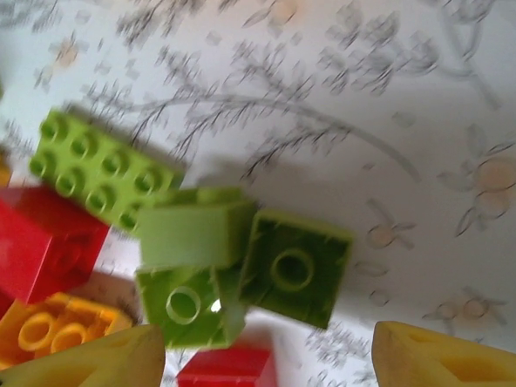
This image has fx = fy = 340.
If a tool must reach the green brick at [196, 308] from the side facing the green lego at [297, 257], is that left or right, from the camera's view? right
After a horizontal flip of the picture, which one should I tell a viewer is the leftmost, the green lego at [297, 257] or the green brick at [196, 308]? the green lego
